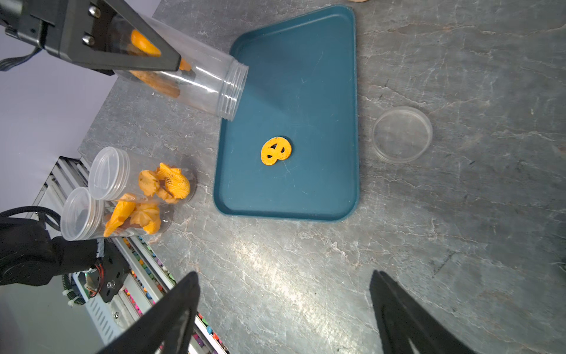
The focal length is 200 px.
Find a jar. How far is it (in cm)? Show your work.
Position in the image: (116, 168)
Opposite edges: (125, 200), (129, 152)
Span in pixels = √((129 - 125)² + (200 - 152)²) = 48 px
Real span ≈ 6.0 cm
Depth = focal length · real span / span in pixels = 200 · 6.0 / 48 = 25.0 cm
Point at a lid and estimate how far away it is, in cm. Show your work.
Position in the image: (401, 132)
Opposite edges: (391, 108), (412, 160)
Span in pixels = √((412 - 391)² + (160 - 108)²) = 56 px
Real span ≈ 6.6 cm
Depth = focal length · real span / span in pixels = 200 · 6.6 / 56 = 23.6 cm
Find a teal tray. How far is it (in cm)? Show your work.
Position in the image: (299, 96)
Opposite edges: (286, 20), (286, 218)
Span in pixels = 218 - 20 = 198 px
Real span ≈ 30.9 cm
Depth = focal length · real span / span in pixels = 200 · 30.9 / 198 = 31.2 cm
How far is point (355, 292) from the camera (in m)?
0.23
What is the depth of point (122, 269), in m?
0.36
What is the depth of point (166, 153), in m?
0.39
